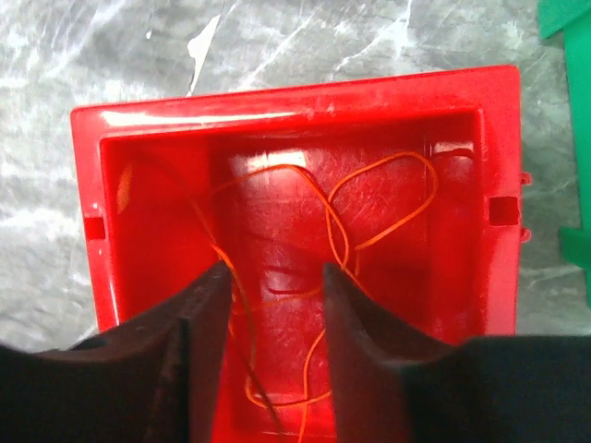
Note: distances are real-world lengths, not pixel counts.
The estimated distance from the spot at pixel (165, 251) to the spot at pixel (246, 132) is 5.7 cm.
Looking through the camera, the spot at pixel (371, 31) is about 17.0 cm away.
The z-distance from the camera to the spot at pixel (376, 293) is 18.3 cm.
Taking depth into account, the spot at pixel (194, 166) and the spot at pixel (149, 343) are 10.5 cm apart.
Between the spot at pixel (165, 251) and the spot at pixel (149, 343), the one more in the foreground is the spot at pixel (149, 343).
The spot at pixel (246, 132) lies at roughly 11.1 cm from the camera.
The camera is separated from the spot at pixel (556, 140) by 16.5 cm.
